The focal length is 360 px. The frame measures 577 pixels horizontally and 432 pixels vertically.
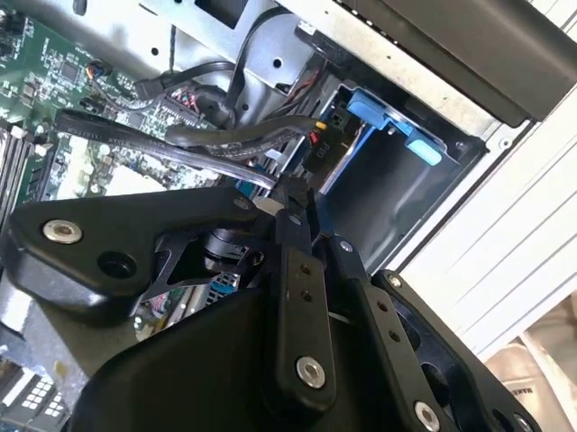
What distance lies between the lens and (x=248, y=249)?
106 mm

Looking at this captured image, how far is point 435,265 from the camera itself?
1.235 ft

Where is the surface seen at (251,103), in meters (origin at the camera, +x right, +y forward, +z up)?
(-0.030, 0.297, 0.093)

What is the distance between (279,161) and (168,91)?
0.133 meters

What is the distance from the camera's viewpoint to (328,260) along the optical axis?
0.392ft

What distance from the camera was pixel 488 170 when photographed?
0.496 feet

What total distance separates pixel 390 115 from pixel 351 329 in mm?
104

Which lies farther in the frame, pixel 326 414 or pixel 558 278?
pixel 558 278

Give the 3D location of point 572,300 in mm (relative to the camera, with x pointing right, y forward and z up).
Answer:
(522, 648, -156)

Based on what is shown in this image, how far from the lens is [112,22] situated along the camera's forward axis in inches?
10.72

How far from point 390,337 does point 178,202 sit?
0.208 ft

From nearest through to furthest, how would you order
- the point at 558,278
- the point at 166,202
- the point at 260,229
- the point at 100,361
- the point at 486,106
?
the point at 100,361 < the point at 166,202 < the point at 260,229 < the point at 486,106 < the point at 558,278

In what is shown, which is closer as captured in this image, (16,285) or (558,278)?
(16,285)

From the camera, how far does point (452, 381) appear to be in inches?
3.52

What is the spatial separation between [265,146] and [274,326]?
101 mm

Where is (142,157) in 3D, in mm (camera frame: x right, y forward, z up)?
(-125, 307, 50)

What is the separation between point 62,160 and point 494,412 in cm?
34.8

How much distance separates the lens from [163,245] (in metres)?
0.089

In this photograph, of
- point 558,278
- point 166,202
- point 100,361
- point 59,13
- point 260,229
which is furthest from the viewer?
point 558,278

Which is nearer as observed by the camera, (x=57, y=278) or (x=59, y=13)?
(x=57, y=278)

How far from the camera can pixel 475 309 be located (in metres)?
0.402

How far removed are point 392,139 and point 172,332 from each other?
22.4cm

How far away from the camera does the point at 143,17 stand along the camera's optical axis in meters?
0.271
